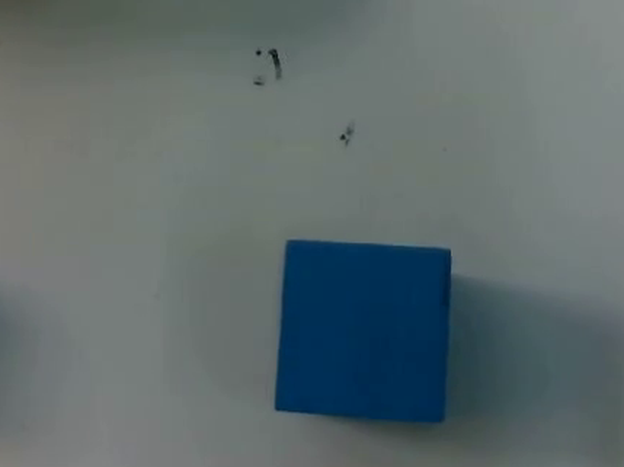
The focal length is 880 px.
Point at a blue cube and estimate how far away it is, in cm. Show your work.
Location: (364, 332)
Endpoints: (359, 418), (370, 243)
Apparent size = √((370 - 359)² + (418 - 243)²) = 175 px
True size ≈ 5.1 cm
Depth = focal length × true size / apparent size = 880 × 5.1 / 175 = 25.6 cm
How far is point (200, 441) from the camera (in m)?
0.309
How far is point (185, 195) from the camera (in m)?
0.319
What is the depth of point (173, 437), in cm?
31.0
